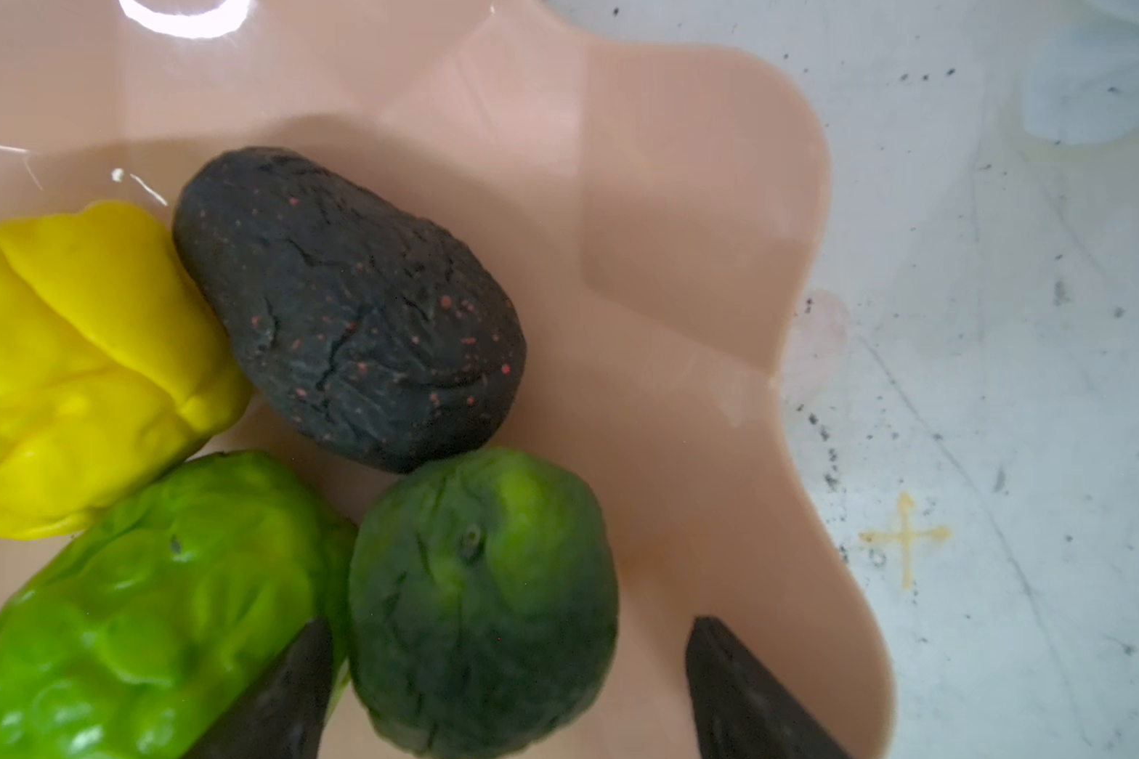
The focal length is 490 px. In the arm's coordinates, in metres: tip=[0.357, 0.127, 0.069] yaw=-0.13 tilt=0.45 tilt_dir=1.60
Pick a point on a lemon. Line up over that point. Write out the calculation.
Lemon: at (17, 365)
Spot straight below the gripper: (505, 648)
Error right in the picture ≈ -0.086 m
Error up in the picture ≈ 0.051 m
Picture right, in the arm's axes = (cos(yaw), sin(yaw)) = (cos(-0.13), sin(-0.13)) = (0.992, -0.130)
Picture up, in the arm's axes = (-sin(yaw), cos(yaw)) = (0.130, 0.992)
Move = error right * picture right + error up * picture up = -0.086 * (0.992, -0.130) + 0.051 * (0.130, 0.992) = (-0.079, 0.062) m
Target = tip + move = (0.357, 0.127) + (-0.079, 0.062) = (0.278, 0.189) m
Distance to move = sqrt((-0.079)^2 + 0.062^2) = 0.100 m
Lined up to begin with (within 0.02 m)? 0.100 >= 0.02, so no
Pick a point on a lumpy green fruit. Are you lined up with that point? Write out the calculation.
Lumpy green fruit: at (152, 614)
Spot straight below the gripper: (505, 648)
Error right in the picture ≈ -0.059 m
Error up in the picture ≈ 0.011 m
Picture right, in the arm's axes = (cos(yaw), sin(yaw)) = (cos(-0.13), sin(-0.13)) = (0.992, -0.130)
Picture up, in the arm's axes = (-sin(yaw), cos(yaw)) = (0.130, 0.992)
Move = error right * picture right + error up * picture up = -0.059 * (0.992, -0.130) + 0.011 * (0.130, 0.992) = (-0.057, 0.019) m
Target = tip + move = (0.357, 0.127) + (-0.057, 0.019) = (0.300, 0.146) m
Distance to move = sqrt((-0.057)^2 + 0.019^2) = 0.060 m
Lined up (within 0.02 m)? 0.060 >= 0.02, so no
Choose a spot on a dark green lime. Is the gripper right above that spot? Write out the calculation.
Dark green lime: at (481, 600)
Spot straight below the gripper: (505, 648)
Error right in the picture ≈ -0.003 m
Error up in the picture ≈ 0.016 m
Picture right, in the arm's axes = (cos(yaw), sin(yaw)) = (cos(-0.13), sin(-0.13)) = (0.992, -0.130)
Picture up, in the arm's axes = (-sin(yaw), cos(yaw)) = (0.130, 0.992)
Move = error right * picture right + error up * picture up = -0.003 * (0.992, -0.130) + 0.016 * (0.130, 0.992) = (-0.001, 0.016) m
Target = tip + move = (0.357, 0.127) + (-0.001, 0.016) = (0.356, 0.143) m
Distance to move = sqrt((-0.001)^2 + 0.016^2) = 0.016 m
Lined up (within 0.02 m)? 0.016 < 0.02, so yes
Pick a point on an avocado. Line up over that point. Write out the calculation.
Avocado: at (349, 312)
Spot straight below the gripper: (505, 648)
Error right in the picture ≈ -0.031 m
Error up in the picture ≈ 0.060 m
Picture right, in the arm's axes = (cos(yaw), sin(yaw)) = (cos(-0.13), sin(-0.13)) = (0.992, -0.130)
Picture up, in the arm's axes = (-sin(yaw), cos(yaw)) = (0.130, 0.992)
Move = error right * picture right + error up * picture up = -0.031 * (0.992, -0.130) + 0.060 * (0.130, 0.992) = (-0.023, 0.064) m
Target = tip + move = (0.357, 0.127) + (-0.023, 0.064) = (0.334, 0.191) m
Distance to move = sqrt((-0.023)^2 + 0.064^2) = 0.068 m
Lined up to begin with (within 0.02 m)? 0.068 >= 0.02, so no
